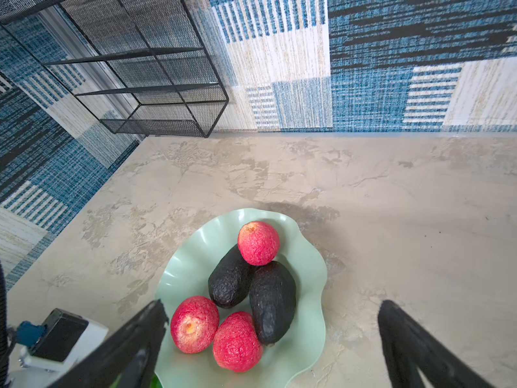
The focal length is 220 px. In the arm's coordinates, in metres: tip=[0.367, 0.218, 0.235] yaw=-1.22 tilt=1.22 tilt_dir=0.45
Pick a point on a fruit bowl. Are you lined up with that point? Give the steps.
Fruit bowl: pixel (186, 262)
Where the gripper would land if lowered vertically: (313, 364)
Gap right in the picture ≈ -0.174 m
Gap up in the picture ≈ 0.122 m
Picture right, in the arm's axes = (cos(yaw), sin(yaw)) = (cos(-1.22), sin(-1.22)) = (0.344, -0.939)
Picture up, in the arm's axes = (-sin(yaw), cos(yaw)) = (0.939, 0.344)
Move = gap right · picture right + gap up · picture up = -0.174 · (0.344, -0.939) + 0.122 · (0.939, 0.344) = (0.055, 0.205) m
Goal = tip + move = (0.367, 0.218) + (0.055, 0.205) = (0.422, 0.423) m
Length of the move = √(0.055² + 0.205²) = 0.212 m
Lined up (within 0.02 m)? 0.212 ≥ 0.02, so no
